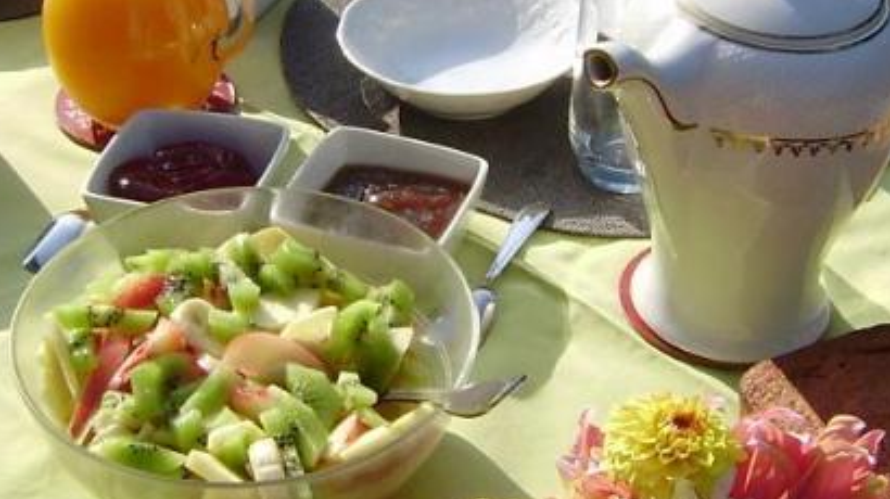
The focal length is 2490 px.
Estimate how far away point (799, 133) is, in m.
1.23
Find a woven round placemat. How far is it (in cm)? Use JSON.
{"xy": [502, 137], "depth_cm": 153.6}
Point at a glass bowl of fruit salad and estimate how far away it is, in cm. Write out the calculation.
Pixel: (242, 359)
Edge pixels: (22, 380), (469, 337)
Size in pixels = sqrt((469 - 22)**2 + (380 - 337)**2) = 449 px
Real size ~ 22.2 cm
Depth = focal length * real size / size in pixels = 2490 * 22.2 / 449 = 123.1 cm
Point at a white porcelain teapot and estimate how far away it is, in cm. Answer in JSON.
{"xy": [765, 116], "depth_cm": 122.6}
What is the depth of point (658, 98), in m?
1.24
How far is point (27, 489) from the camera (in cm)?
127.2
